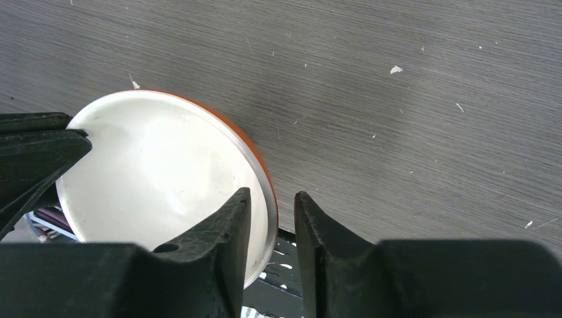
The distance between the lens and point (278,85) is 29 centimeters.
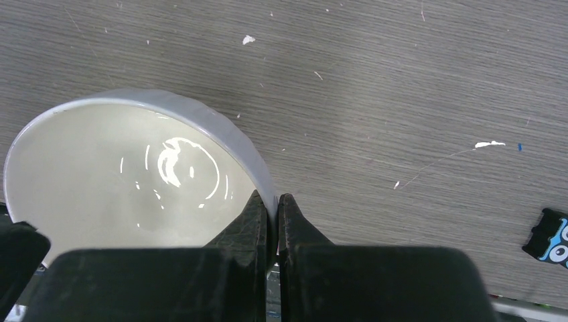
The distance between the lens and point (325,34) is 24 centimeters.
